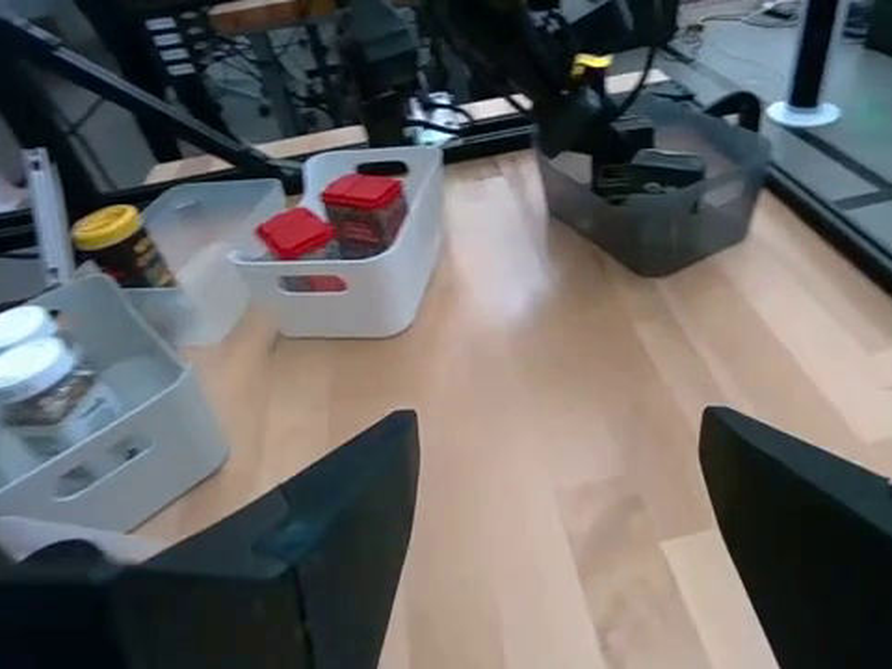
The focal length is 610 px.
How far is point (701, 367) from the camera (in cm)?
42.7
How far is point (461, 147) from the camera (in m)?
0.75
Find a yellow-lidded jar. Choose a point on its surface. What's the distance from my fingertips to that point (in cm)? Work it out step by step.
Where the fingertips would meet: pixel (559, 436), depth: about 10.9 cm
Yellow-lidded jar: pixel (114, 240), depth: about 47.7 cm
Ahead = object depth - fingertip depth = 47.7 - 10.9 = 36.8 cm
Right of the fingertips: about -31.8 cm
Down from the fingertips: about -9.2 cm
Distance = sqrt(ahead^2 + right^2 + down^2) = sqrt(36.8^2 + (-31.8)^2 + (-9.2)^2) = 49.5 cm
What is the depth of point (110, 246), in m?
0.48
